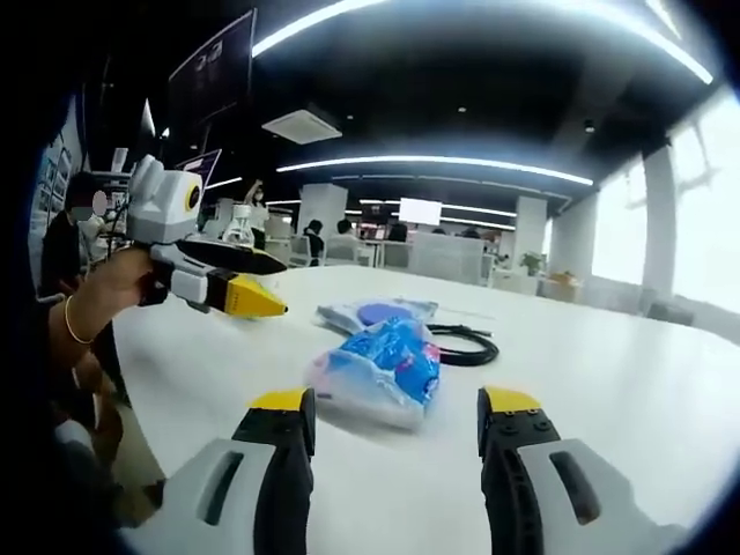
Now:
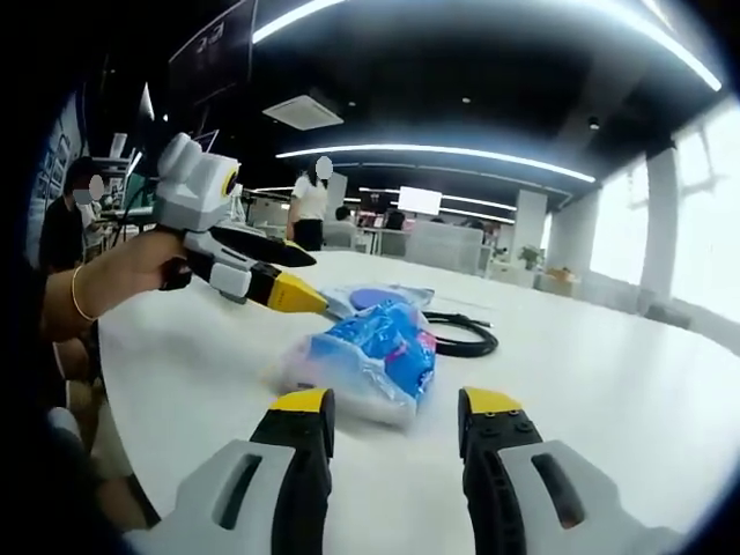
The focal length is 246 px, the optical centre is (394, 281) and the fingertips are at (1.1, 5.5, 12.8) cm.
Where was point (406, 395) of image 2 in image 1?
[414, 401]
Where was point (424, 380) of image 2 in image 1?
[430, 388]
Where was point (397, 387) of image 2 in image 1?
[406, 395]
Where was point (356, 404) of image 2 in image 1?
[371, 410]
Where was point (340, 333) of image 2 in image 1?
[355, 349]
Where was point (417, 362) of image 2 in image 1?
[423, 372]
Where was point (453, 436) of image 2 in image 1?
[471, 436]
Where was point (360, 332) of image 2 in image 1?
[371, 347]
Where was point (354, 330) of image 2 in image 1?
[366, 345]
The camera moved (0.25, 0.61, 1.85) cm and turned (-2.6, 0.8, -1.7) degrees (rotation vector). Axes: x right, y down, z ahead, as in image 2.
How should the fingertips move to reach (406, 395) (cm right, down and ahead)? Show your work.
In image 1: (414, 401)
Lens distortion: small
Corrected for the turn = (414, 401) rotated by (2.6, -0.8, 1.7) degrees = (407, 388)
Disparity in y = 388 - 395 = -7 px, too small to triangulate
Depth by eye ≈ 14.1 cm
Right of the camera ≈ 0.7 cm
Down from the camera ≈ 7.1 cm
Offset = (right, down, depth) - fingertips = (0.7, 7.1, 14.1) - (1.1, 5.5, 12.8) = (-0.4, 1.6, 1.3) cm
Between the fingers? maybe
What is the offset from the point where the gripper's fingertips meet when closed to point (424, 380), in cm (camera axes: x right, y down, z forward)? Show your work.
In image 1: (430, 388)
Lens distortion: small
Corrected for the turn = (430, 388) rotated by (2.6, -0.8, 1.7) degrees = (423, 376)
Disparity in y = 376 - 380 = -4 px, too small to triangulate
Depth by eye ≈ 15.7 cm
Right of the camera ≈ 2.1 cm
Down from the camera ≈ 6.8 cm
Offset = (right, down, depth) - fingertips = (2.1, 6.8, 15.7) - (1.1, 5.5, 12.8) = (1.0, 1.3, 2.9) cm
Between the fingers? no
